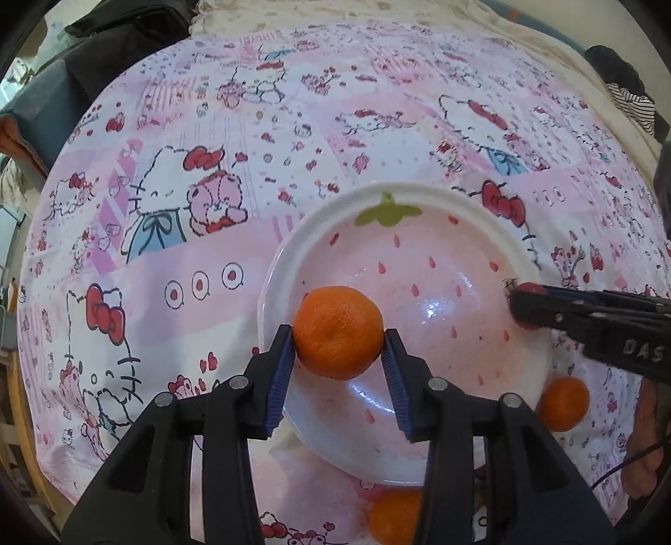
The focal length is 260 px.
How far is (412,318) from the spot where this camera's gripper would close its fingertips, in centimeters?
6.1

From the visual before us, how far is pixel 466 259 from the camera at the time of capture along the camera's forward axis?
179 millimetres

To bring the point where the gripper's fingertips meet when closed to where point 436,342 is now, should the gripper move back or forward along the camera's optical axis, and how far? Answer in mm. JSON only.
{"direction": "forward", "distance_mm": 28}

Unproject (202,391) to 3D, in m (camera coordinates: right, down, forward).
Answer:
(-0.084, 0.077, 0.132)

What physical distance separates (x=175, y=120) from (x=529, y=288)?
365 mm

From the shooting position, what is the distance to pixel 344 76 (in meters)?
0.27

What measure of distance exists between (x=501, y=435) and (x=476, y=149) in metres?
0.25

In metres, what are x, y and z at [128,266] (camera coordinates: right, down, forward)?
(-0.148, -0.002, 0.139)

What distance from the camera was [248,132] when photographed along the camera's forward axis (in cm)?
21.2

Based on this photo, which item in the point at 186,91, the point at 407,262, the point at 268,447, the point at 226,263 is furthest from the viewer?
the point at 186,91

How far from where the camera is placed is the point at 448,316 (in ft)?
0.55

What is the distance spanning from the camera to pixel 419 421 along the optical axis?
2.50 inches

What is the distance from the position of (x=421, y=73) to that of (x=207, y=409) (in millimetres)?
414

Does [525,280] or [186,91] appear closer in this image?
[525,280]

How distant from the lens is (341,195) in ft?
0.56

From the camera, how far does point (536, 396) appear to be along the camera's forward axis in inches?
4.64

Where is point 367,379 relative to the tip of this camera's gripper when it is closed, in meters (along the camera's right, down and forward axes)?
(0.019, 0.033, 0.016)

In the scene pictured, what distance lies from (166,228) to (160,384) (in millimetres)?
108

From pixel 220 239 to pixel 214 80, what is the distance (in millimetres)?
280

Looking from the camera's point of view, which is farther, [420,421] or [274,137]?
[274,137]

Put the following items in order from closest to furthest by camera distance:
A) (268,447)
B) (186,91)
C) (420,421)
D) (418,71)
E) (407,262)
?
1. (420,421)
2. (268,447)
3. (407,262)
4. (186,91)
5. (418,71)

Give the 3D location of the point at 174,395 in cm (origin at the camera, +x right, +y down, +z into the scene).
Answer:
(-5.4, 4.2, 6.5)

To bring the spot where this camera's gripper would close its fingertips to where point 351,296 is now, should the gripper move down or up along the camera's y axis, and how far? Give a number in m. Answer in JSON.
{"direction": "up", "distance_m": 0.022}

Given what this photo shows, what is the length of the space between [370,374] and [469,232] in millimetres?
127

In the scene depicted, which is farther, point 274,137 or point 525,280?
point 274,137

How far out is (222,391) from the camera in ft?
0.23

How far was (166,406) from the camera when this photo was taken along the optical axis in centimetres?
5.9
